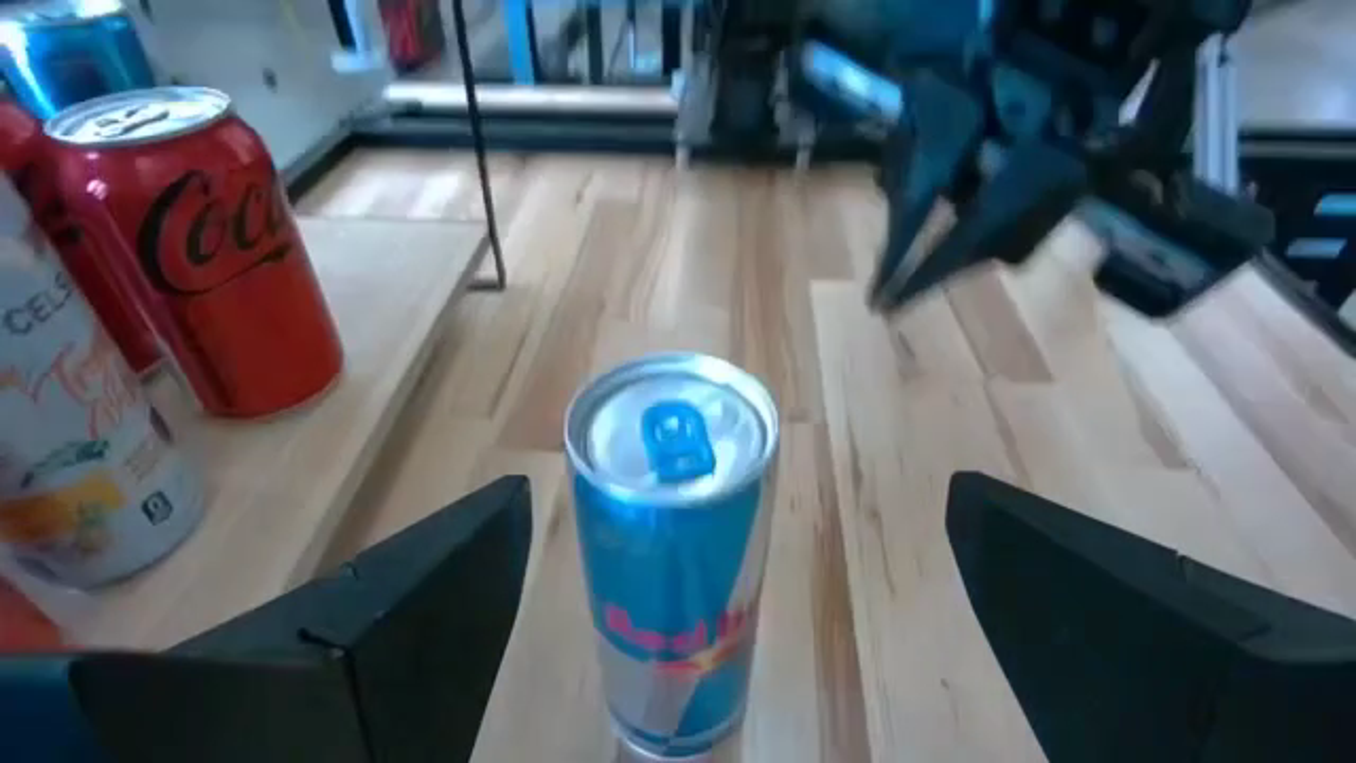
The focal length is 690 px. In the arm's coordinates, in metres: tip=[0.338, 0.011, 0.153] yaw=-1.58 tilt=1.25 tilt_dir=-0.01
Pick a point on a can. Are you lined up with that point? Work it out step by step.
Can: at (670, 556)
Going straight down, the gripper lands: below the picture
Offset right in the picture ≈ -0.013 m
Offset up in the picture ≈ 0.026 m
Picture right, in the arm's axes = (cos(yaw), sin(yaw)) = (cos(-1.58), sin(-1.58)) = (-0.009, -1.000)
Picture up, in the arm's axes = (-sin(yaw), cos(yaw)) = (1.000, -0.009)
Move = offset right * picture right + offset up * picture up = -0.013 * (-0.009, -1.000) + 0.026 * (1.000, -0.009) = (0.026, 0.013) m
Goal = tip + move = (0.338, 0.011) + (0.026, 0.013) = (0.364, 0.024) m
Length of the move = sqrt(0.026^2 + 0.013^2) = 0.029 m
Lined up (within 0.02 m)? 0.029 >= 0.02, so no
